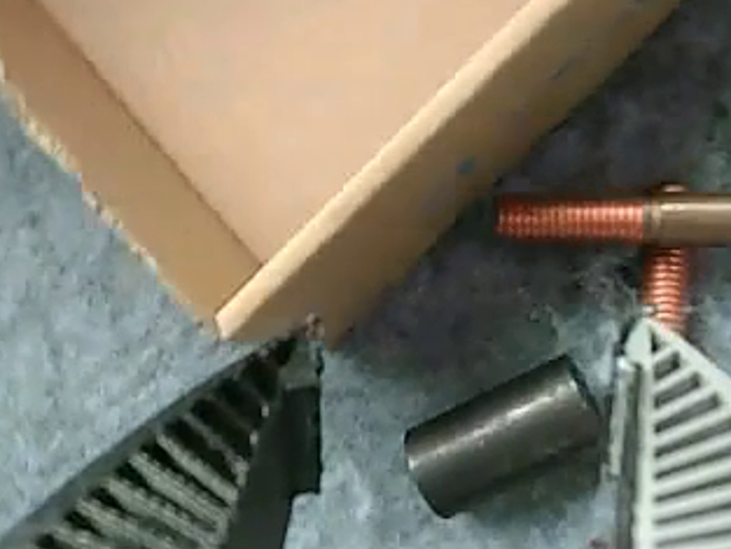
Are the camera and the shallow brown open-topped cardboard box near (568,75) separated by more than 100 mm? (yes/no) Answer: Yes
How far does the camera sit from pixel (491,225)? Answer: Close to 210 mm.
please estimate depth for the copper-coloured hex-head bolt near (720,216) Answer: I'd estimate 185 mm.
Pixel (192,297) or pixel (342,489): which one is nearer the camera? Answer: Pixel (192,297) sits closer.
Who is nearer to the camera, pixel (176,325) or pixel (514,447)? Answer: Pixel (514,447) is in front.
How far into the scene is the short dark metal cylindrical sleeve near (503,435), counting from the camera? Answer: 191 mm or so.
